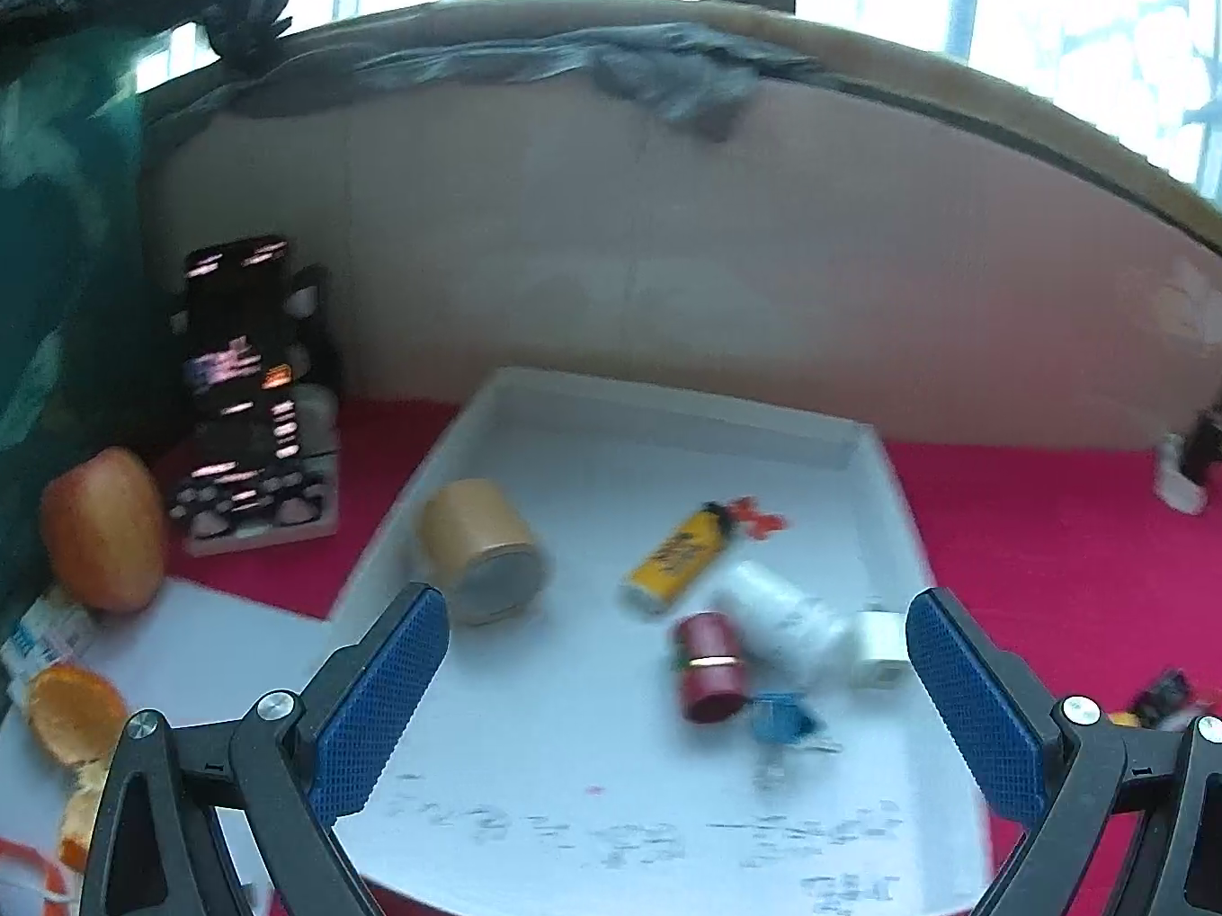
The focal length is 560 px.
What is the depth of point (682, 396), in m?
0.35
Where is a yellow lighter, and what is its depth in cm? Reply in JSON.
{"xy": [700, 537], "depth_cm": 28.3}
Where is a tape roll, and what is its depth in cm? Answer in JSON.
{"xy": [486, 557], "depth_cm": 21.2}
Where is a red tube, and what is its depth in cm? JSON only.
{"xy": [706, 642], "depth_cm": 21.3}
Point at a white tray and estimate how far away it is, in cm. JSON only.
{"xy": [546, 796], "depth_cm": 17.2}
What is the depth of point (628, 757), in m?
0.19
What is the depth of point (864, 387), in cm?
39.4
